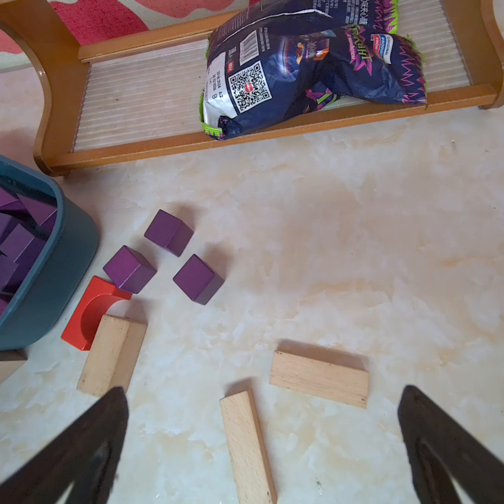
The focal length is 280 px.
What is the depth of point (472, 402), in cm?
21.2
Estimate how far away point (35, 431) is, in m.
0.257
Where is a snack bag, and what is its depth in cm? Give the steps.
Position in the image: (313, 66)
Edge pixels: (205, 77), (409, 40)
Size in the image = √((409 - 205)² + (77 - 40)²) = 207 px
True size ≈ 19.2 cm
Depth = focal length · true size / size in the image = 280 · 19.2 / 207 = 26.0 cm
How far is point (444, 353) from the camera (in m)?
0.225
